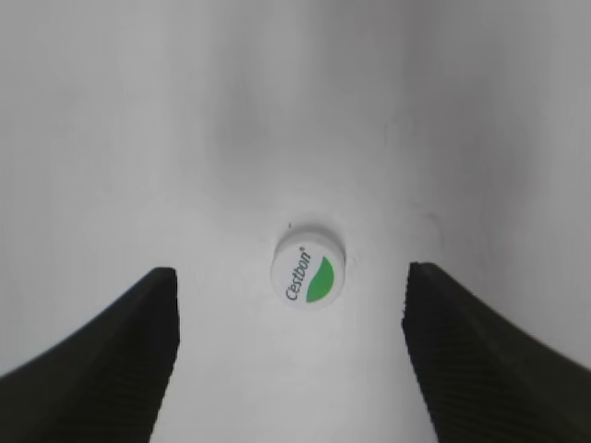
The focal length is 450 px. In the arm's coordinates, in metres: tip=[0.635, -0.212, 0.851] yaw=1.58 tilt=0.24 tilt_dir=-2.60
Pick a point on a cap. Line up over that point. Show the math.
Cap: at (309, 271)
Going straight down, the gripper lands at: (310, 229)
Error right in the image ≈ 0.001 m
Error up in the image ≈ -0.016 m
Image right, in the arm's axes = (cos(yaw), sin(yaw)) = (cos(1.58), sin(1.58)) = (-0.009, 1.000)
Image up, in the arm's axes = (-sin(yaw), cos(yaw)) = (-1.000, -0.009)
Move = error right × image right + error up × image up = 0.001 × (-0.009, 1.000) + (-0.016) × (-1.000, -0.009) = (0.016, 0.001) m
Goal = tip + move = (0.635, -0.212) + (0.016, 0.001) = (0.651, -0.211) m
Length of the move = √(0.016² + 0.001²) = 0.016 m
Lined up already (within 0.02 m)? 0.016 < 0.02, so yes
